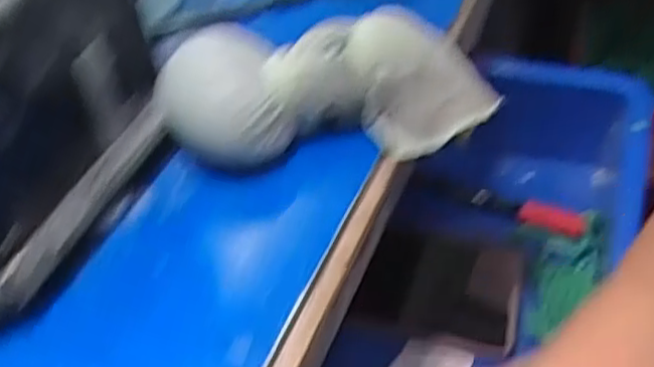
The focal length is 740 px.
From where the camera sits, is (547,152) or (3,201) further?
(547,152)

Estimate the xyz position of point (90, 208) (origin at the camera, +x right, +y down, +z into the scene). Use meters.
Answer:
(-0.103, 0.011, 0.319)

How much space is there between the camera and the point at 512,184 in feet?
1.668

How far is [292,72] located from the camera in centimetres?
32.7

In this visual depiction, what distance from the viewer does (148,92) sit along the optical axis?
343 mm

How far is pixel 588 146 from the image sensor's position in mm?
486

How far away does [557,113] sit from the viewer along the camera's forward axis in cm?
46.6

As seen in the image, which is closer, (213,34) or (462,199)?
(213,34)

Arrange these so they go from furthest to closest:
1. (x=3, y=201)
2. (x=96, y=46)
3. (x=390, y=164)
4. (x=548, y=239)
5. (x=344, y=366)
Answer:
1. (x=548, y=239)
2. (x=344, y=366)
3. (x=390, y=164)
4. (x=96, y=46)
5. (x=3, y=201)

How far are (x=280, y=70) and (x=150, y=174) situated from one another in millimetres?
74

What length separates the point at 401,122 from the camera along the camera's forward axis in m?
0.341

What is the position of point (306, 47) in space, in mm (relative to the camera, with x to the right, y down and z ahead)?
(-9, -59, 324)

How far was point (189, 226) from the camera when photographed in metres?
0.334

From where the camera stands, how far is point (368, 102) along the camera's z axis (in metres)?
0.333

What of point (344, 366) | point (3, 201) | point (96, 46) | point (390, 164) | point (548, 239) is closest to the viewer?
point (3, 201)

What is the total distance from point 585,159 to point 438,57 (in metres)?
0.198

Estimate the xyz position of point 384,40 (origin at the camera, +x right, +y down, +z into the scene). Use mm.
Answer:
(25, -62, 326)

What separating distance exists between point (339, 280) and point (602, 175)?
266 millimetres

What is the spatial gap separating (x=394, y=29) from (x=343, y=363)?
0.182m

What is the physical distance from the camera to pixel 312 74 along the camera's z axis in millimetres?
326

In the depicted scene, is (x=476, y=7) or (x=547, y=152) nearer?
(x=476, y=7)
